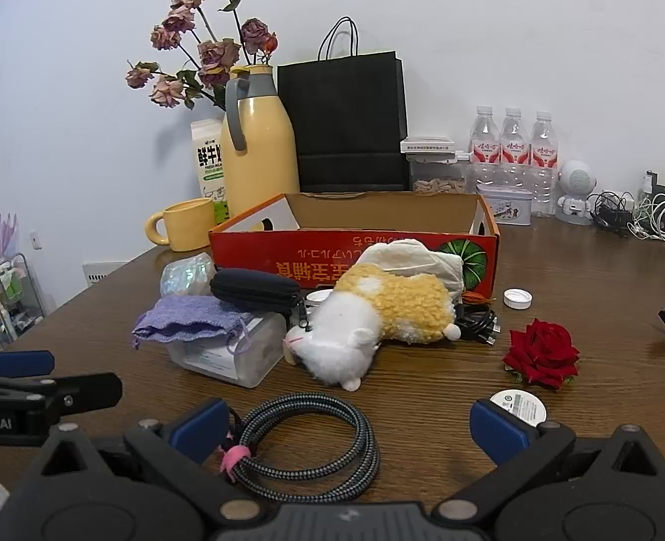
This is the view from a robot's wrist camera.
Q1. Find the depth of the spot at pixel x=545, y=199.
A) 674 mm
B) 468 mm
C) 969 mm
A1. A

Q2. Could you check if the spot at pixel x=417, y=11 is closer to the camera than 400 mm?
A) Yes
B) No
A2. B

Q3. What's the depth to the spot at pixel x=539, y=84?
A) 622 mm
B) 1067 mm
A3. A

